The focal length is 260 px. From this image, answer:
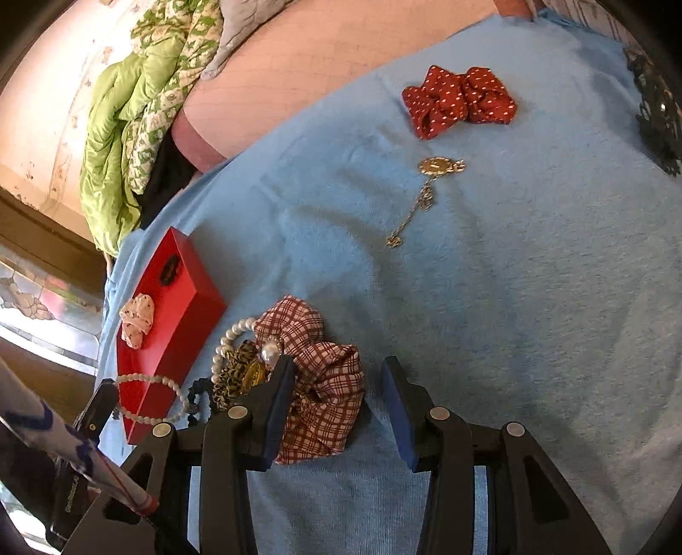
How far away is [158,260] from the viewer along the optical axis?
1.189ft

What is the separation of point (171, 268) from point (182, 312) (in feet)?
0.39

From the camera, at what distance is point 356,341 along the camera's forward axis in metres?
0.14

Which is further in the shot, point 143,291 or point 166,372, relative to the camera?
point 143,291

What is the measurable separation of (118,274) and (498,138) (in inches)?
34.31

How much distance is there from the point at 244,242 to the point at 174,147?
45.8cm

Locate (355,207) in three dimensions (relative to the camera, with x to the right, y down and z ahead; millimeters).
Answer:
(14, -65, 187)

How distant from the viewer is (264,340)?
14.8 centimetres

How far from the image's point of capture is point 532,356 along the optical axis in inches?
3.54

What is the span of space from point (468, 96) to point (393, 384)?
192 mm

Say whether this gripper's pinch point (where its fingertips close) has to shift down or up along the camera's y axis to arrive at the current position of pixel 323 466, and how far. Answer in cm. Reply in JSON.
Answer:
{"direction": "down", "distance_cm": 5.9}

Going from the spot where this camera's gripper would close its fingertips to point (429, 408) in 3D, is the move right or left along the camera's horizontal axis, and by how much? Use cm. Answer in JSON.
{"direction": "right", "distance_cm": 3.1}

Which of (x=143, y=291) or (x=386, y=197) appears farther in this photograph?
(x=143, y=291)

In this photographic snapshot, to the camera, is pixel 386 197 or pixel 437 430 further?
pixel 386 197

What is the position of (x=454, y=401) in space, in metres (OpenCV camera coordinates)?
(0.054, 0.048, 0.103)

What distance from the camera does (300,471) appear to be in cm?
12.9

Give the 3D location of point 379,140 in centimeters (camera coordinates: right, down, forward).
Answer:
(3.8, -13.7, 20.2)

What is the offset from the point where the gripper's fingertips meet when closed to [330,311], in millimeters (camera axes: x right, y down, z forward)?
(-5, -26, 34)

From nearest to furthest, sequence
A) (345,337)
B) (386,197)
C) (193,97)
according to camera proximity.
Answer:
(345,337), (386,197), (193,97)

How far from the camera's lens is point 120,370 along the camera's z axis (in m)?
0.30

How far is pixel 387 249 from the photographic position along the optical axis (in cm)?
15.8

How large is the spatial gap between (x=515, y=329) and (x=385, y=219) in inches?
4.19

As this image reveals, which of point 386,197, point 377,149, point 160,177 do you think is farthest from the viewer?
point 160,177

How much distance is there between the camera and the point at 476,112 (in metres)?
0.13

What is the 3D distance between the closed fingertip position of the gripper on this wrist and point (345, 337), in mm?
24

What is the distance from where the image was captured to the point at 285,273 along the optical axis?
20.2 cm

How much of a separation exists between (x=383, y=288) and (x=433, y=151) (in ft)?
0.37
